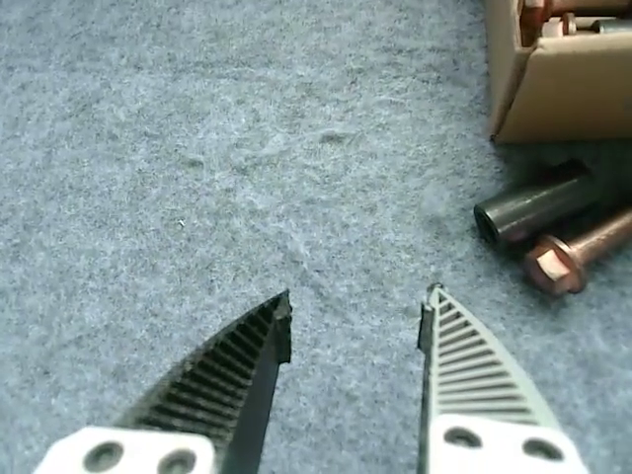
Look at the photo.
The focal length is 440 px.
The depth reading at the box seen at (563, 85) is 122 millimeters.
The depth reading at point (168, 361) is 166 millimeters.
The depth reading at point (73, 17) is 228 millimeters.
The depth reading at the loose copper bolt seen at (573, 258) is 129 millimeters.
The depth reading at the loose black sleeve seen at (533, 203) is 137 millimeters.
